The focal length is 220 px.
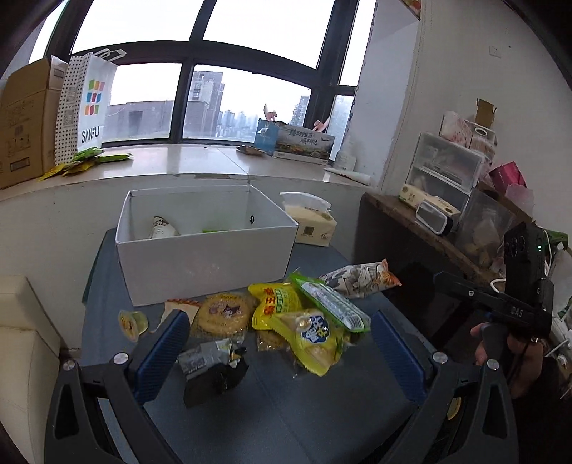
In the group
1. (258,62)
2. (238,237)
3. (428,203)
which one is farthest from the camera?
(258,62)

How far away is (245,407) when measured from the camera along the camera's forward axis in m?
0.209

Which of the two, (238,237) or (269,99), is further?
(269,99)

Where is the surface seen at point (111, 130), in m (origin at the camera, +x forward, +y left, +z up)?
(0.674, 0.790, 0.542)

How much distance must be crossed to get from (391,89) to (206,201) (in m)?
0.851

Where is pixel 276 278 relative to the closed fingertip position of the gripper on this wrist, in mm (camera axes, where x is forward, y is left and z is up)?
(289, 10, -24)

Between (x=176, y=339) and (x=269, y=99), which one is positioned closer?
(x=176, y=339)

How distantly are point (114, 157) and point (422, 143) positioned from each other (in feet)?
3.922

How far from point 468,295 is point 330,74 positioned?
1.280 metres

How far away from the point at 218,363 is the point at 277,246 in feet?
0.725

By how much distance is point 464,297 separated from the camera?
138 millimetres

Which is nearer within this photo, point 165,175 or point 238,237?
point 238,237

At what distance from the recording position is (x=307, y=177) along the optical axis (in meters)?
0.674

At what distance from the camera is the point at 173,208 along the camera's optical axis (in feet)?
1.424

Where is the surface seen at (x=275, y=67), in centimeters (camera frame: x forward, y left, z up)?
(82.8, 3.5, 90.5)

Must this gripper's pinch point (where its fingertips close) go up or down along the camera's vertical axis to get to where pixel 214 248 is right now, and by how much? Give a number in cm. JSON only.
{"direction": "up", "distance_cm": 3.3}

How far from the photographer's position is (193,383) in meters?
0.179

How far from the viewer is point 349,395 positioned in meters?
0.244

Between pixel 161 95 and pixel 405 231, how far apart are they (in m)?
1.473

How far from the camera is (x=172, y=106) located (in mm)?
768

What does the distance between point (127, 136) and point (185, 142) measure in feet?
0.977

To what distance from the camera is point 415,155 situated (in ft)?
2.638

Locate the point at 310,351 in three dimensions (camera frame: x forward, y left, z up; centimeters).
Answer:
(24.0, -3.4, -12.4)

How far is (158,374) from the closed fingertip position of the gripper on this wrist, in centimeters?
8.1

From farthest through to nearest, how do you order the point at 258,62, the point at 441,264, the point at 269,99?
the point at 441,264
the point at 269,99
the point at 258,62

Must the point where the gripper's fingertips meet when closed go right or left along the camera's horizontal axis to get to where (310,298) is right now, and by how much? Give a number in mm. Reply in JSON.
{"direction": "right", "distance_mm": 40}

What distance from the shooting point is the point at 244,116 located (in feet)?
3.156
